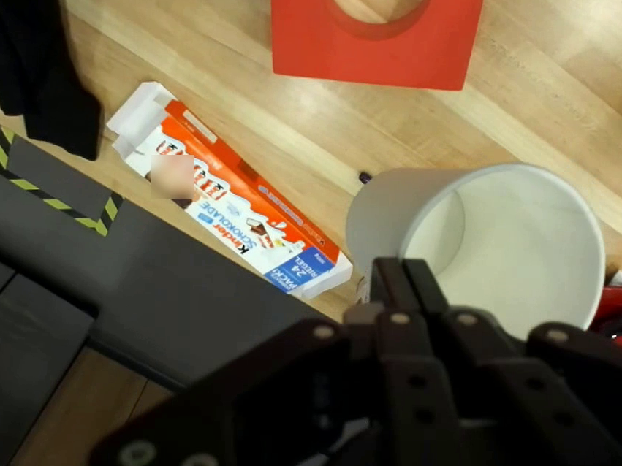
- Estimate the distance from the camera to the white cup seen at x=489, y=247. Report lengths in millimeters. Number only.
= 240
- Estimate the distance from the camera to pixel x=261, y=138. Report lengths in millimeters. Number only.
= 518
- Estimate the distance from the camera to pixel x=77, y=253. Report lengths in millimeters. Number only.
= 2256
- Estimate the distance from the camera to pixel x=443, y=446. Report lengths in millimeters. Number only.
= 78
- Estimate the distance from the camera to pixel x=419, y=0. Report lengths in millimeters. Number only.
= 409
